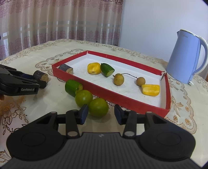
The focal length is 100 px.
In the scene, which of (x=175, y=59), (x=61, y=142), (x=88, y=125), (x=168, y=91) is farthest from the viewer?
(x=175, y=59)

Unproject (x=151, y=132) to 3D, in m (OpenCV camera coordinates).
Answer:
(0.034, 0.034, 0.052)

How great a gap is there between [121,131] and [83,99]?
8.8 cm

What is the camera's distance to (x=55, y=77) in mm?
264

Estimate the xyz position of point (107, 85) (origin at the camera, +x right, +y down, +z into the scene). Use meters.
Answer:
(0.017, 0.007, 0.255)

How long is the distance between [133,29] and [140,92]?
46.60 inches

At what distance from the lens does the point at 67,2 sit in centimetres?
70.4

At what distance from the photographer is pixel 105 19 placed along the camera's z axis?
1.09 meters

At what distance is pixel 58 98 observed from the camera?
19.9cm

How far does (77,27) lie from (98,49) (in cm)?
68.7

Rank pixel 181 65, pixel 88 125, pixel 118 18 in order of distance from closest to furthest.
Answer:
pixel 88 125, pixel 181 65, pixel 118 18

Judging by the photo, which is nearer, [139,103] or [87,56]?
[139,103]

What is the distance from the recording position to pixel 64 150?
0.04 m

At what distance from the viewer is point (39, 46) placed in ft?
1.93

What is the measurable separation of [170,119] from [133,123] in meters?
0.17

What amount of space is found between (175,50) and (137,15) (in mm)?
969

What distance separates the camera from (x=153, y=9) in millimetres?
781

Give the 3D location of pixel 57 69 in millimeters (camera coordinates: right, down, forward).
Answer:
(-120, -35, 244)

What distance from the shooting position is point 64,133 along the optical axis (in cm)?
12.1

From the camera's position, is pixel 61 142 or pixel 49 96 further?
pixel 49 96

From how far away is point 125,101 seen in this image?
0.18 m

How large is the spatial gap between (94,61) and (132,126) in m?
0.34

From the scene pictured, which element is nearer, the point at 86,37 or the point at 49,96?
the point at 49,96
